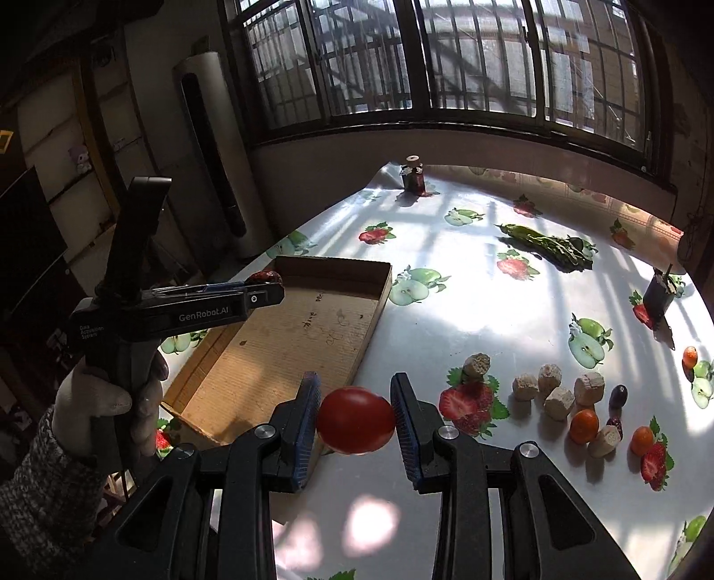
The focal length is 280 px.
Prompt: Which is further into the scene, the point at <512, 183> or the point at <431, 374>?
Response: the point at <512, 183>

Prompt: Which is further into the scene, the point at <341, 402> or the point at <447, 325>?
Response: the point at <447, 325>

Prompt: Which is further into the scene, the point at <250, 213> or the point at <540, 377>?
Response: the point at <250, 213>

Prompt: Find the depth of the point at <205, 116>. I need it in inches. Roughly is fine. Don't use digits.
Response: fifty inches

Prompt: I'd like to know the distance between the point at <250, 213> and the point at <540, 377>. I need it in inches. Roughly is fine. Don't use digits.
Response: eighty-one inches

